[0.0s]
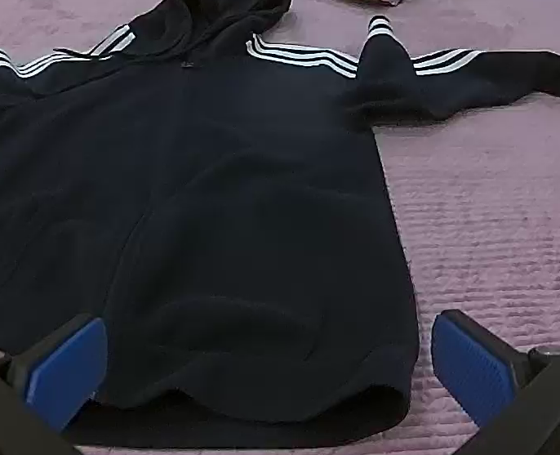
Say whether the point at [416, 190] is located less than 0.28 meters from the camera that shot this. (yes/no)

No.

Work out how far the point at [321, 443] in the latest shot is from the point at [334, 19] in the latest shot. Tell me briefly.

Close to 0.817 meters.

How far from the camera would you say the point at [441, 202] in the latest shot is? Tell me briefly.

Close to 0.635 meters.

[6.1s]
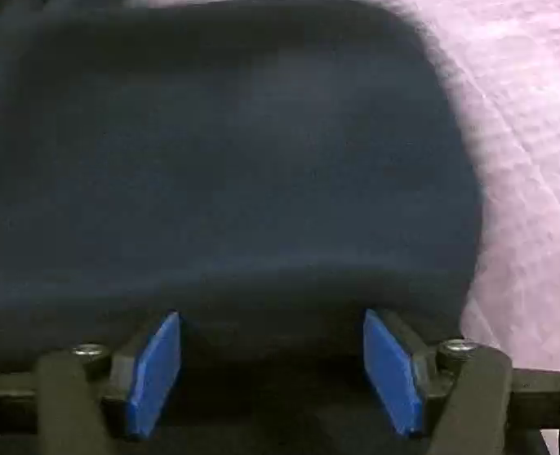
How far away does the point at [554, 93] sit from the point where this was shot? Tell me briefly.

Depth: 0.335 meters.

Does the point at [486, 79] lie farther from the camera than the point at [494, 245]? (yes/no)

Yes.

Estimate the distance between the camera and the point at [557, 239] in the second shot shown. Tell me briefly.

About 0.270 meters from the camera.

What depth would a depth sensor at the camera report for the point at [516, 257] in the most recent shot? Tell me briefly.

Looks like 0.264 meters.

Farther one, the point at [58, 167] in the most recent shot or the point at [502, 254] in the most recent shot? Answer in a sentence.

The point at [502, 254] in the most recent shot is farther.

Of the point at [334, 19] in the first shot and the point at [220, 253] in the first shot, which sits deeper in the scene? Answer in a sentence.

It's the point at [334, 19] in the first shot.

